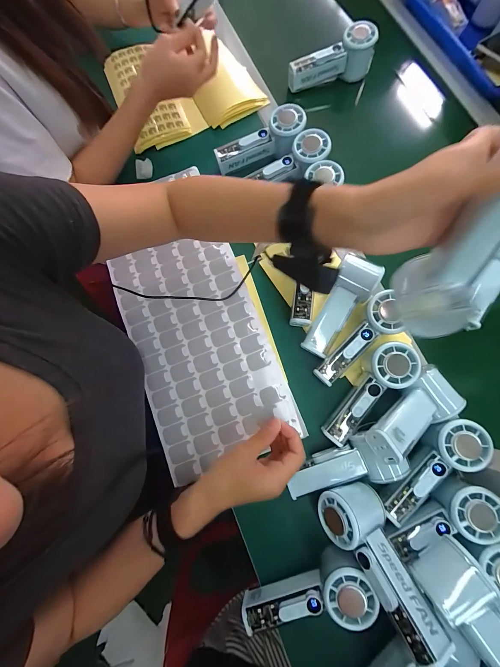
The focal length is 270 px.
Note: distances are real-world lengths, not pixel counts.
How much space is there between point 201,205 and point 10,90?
0.286m

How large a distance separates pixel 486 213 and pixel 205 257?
1.116 ft

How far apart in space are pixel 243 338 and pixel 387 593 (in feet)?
1.061

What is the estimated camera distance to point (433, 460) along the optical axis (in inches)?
13.07

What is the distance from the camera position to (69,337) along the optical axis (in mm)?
259

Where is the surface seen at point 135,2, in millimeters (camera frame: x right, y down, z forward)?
(-202, -582, 475)

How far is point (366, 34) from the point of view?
46.2cm

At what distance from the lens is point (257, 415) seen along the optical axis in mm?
382

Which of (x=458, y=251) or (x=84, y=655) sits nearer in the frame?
(x=458, y=251)

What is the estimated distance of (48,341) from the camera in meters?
0.237

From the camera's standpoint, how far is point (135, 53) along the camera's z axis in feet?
1.714

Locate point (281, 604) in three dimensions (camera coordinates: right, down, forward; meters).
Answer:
(0.037, 0.313, 0.312)

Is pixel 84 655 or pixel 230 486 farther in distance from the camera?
pixel 84 655

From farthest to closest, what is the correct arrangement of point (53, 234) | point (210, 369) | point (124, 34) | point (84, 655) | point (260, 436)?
point (84, 655) > point (124, 34) > point (210, 369) > point (260, 436) > point (53, 234)

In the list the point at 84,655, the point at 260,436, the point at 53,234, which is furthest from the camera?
the point at 84,655

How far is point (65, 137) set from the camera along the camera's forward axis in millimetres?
413

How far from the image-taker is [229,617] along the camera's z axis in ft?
1.706

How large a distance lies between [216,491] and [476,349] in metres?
0.971

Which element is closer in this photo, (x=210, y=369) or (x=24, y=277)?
(x=24, y=277)

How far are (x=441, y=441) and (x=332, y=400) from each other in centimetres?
13.4

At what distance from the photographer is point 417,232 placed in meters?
0.209

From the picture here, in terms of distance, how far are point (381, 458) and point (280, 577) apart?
0.207 metres

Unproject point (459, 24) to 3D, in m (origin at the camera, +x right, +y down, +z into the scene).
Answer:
(0.382, -0.563, 0.491)
